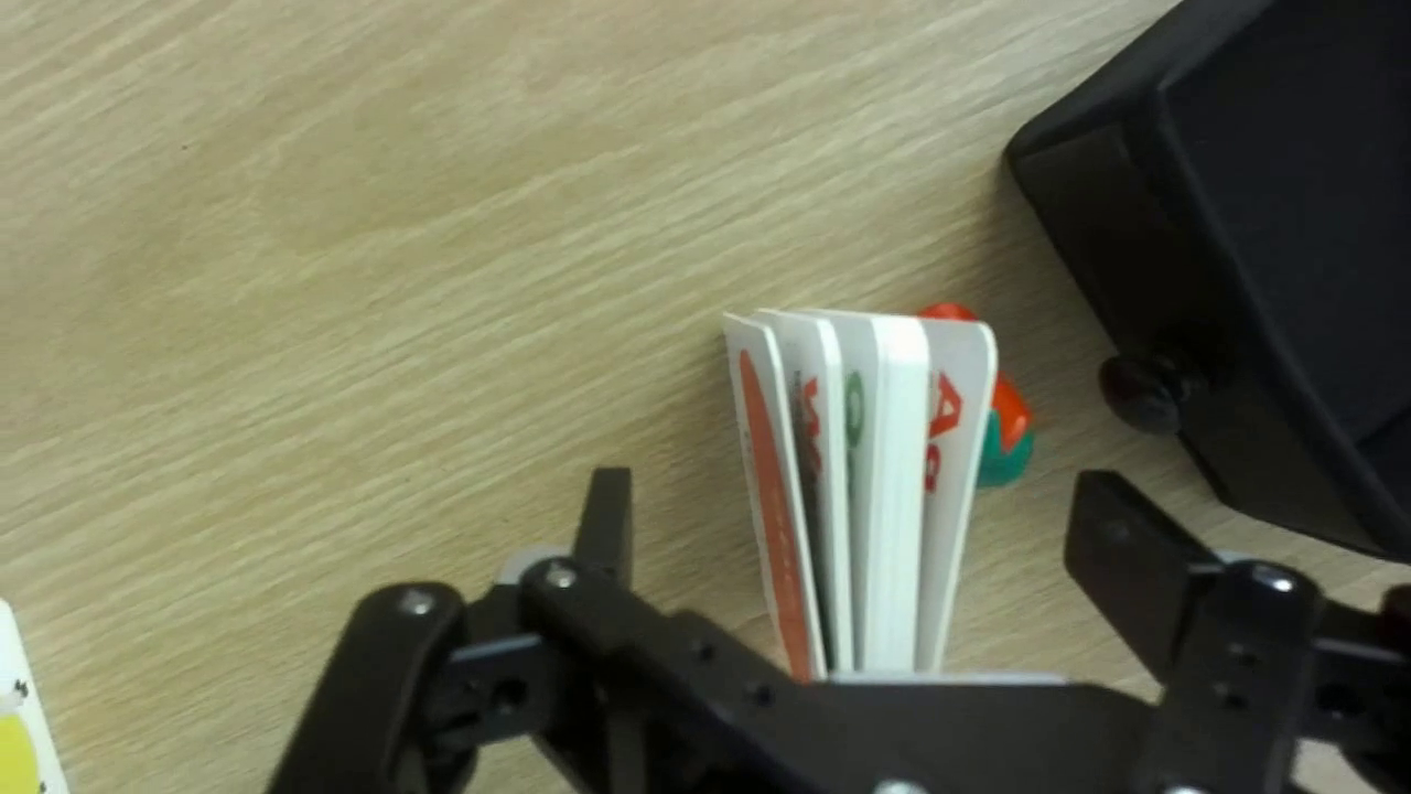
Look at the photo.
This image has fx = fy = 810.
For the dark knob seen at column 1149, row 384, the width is 2.1cm.
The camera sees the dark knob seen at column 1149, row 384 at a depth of 19.8cm.
